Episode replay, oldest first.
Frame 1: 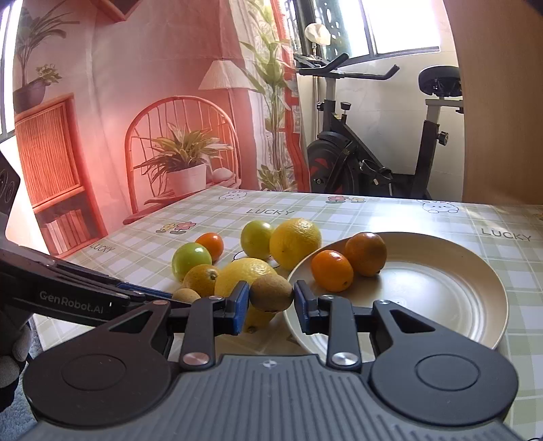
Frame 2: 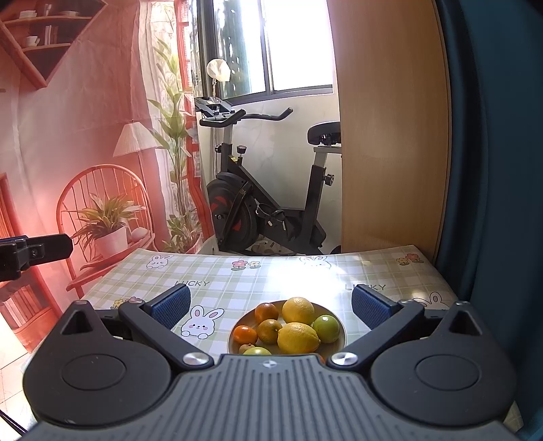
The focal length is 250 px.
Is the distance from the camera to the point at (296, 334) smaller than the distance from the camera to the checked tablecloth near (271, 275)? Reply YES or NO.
YES
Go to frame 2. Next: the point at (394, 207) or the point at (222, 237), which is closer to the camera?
The point at (394, 207)
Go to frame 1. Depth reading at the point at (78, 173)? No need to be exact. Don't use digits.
Fifty-six centimetres
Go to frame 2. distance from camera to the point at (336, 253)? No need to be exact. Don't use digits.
One hundred thirty-nine centimetres
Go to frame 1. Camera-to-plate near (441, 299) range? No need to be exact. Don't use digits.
Eighteen centimetres
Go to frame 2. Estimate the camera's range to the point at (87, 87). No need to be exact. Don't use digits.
Sixty-two centimetres
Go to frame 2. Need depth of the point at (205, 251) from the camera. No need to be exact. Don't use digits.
One hundred forty-three centimetres
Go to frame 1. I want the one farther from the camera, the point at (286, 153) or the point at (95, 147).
The point at (286, 153)
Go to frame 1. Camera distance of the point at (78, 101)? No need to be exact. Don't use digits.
Fifty centimetres
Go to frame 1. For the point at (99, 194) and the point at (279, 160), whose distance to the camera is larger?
The point at (279, 160)
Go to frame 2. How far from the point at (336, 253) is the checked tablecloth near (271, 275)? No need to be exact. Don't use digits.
Eighty-seven centimetres
